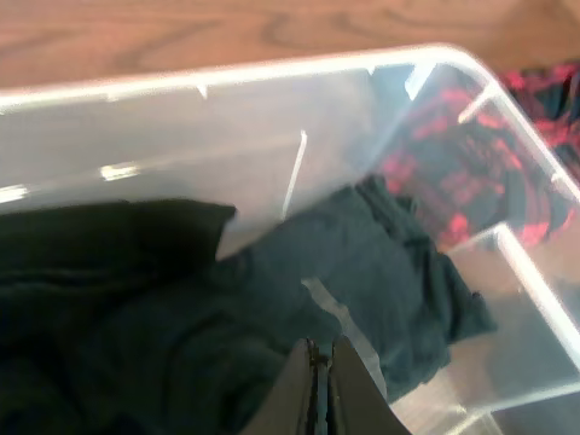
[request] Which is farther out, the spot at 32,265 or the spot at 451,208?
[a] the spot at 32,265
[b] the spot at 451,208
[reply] b
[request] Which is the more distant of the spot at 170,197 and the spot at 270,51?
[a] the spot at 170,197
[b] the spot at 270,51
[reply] b
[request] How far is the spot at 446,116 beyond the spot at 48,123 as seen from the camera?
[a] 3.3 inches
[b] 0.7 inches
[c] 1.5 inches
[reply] a
